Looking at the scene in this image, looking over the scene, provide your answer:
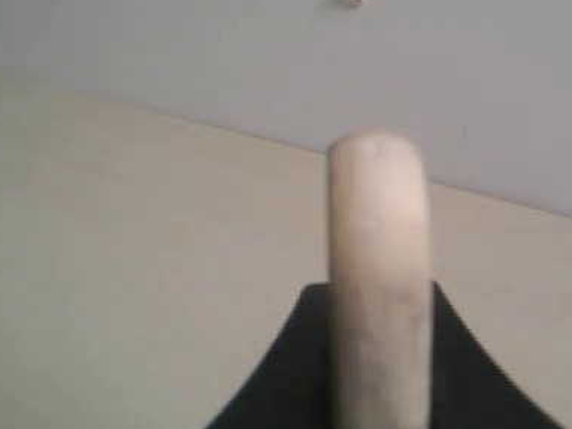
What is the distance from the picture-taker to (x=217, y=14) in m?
0.563

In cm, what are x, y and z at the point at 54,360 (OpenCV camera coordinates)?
(-11.5, 7.2, 39.6)

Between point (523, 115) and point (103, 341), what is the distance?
0.272m

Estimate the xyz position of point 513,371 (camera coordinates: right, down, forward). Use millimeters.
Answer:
(106, 73, 348)

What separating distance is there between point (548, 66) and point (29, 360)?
0.323m

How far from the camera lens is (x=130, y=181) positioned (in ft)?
1.823

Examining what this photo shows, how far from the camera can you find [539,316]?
0.378 metres

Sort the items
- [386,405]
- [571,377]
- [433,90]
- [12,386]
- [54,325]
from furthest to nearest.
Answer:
[433,90] > [54,325] > [12,386] > [571,377] > [386,405]

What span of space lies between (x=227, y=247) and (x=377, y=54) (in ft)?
0.529

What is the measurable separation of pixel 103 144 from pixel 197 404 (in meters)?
0.316

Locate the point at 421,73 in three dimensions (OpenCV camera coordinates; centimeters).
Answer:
(8.9, -9.2, 47.1)

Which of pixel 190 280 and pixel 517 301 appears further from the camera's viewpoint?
pixel 190 280

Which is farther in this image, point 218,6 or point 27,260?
point 218,6

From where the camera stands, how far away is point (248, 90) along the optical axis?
58.1 cm

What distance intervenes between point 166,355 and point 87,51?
393mm

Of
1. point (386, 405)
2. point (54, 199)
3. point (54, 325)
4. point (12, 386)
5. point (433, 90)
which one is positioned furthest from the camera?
point (54, 199)

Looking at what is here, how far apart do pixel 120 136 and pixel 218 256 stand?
0.212 metres

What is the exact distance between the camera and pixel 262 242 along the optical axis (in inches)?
18.30

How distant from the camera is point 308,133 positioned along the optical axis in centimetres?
56.1

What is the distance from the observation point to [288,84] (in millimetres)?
550

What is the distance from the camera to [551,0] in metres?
0.394

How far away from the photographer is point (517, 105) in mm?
438
